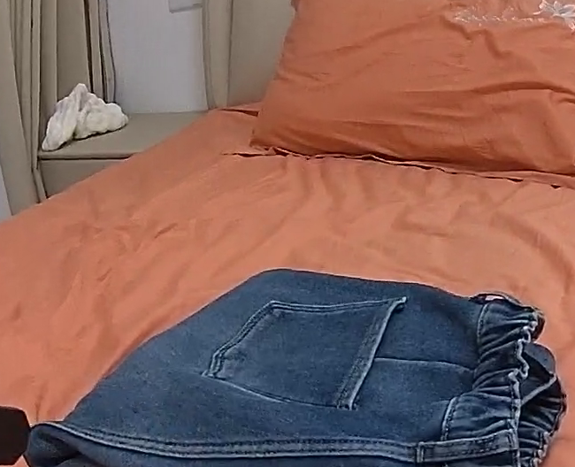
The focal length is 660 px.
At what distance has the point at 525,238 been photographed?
2.457ft

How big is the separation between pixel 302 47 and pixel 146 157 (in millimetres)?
368

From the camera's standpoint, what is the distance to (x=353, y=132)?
1.12 m

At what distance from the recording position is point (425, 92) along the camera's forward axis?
1.05 metres

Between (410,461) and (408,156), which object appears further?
(408,156)

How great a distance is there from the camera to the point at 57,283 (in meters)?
0.75

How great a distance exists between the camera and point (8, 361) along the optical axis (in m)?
0.59

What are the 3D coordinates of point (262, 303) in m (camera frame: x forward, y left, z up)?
(0.537, 0.021, -0.057)

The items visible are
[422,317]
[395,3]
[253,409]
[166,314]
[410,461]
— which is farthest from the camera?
[395,3]

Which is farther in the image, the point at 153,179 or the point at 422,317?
the point at 153,179

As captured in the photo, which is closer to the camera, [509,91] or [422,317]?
[422,317]

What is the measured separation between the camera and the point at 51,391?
52.1 cm

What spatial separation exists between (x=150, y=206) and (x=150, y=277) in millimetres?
272

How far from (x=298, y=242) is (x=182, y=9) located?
1212 millimetres

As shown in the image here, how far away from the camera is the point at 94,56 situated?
1.95m

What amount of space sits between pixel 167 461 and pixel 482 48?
869 mm

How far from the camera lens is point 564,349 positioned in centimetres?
51.2

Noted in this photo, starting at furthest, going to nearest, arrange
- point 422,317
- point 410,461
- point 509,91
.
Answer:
point 509,91 → point 422,317 → point 410,461

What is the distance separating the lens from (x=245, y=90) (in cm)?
152.7

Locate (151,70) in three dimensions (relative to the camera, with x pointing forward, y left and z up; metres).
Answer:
(1.890, 0.413, 0.488)

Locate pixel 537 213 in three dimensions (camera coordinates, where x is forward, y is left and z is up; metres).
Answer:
(0.819, -0.324, 0.032)

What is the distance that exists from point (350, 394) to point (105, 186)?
0.85 meters

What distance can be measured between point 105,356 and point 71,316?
0.382 feet
